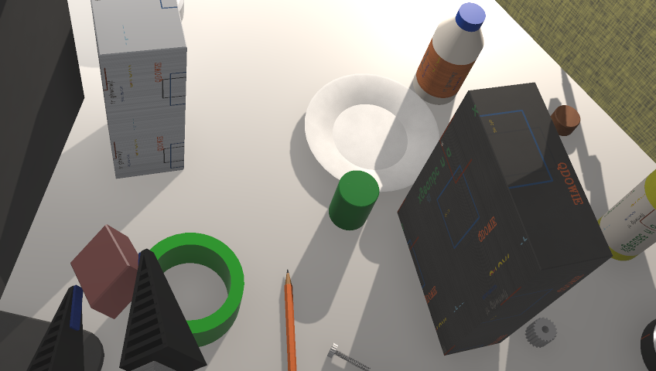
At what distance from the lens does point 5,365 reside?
2.280 feet

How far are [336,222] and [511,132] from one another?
0.252 m

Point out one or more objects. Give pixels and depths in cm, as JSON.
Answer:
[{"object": "gear", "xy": [541, 332], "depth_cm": 79.1}]

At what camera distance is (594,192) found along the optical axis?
91.3 centimetres

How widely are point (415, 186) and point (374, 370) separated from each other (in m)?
0.190

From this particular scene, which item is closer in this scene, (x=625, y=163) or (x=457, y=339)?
(x=457, y=339)

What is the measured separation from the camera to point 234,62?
908 millimetres

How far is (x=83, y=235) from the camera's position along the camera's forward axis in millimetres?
776

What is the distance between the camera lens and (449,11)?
1.008 meters

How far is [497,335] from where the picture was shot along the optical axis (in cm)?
76.1

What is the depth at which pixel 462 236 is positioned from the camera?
0.699 meters

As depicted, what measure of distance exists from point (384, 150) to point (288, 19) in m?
0.213

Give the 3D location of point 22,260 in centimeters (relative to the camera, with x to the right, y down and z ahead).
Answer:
(-30.0, 7.4, 75.3)

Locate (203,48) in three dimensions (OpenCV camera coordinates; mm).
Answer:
(-147, -163, 911)

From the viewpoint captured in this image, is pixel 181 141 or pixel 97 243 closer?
pixel 97 243

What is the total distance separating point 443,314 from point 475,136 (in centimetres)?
21.0

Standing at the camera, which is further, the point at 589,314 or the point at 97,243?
the point at 589,314

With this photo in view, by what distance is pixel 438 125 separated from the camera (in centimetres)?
91.8
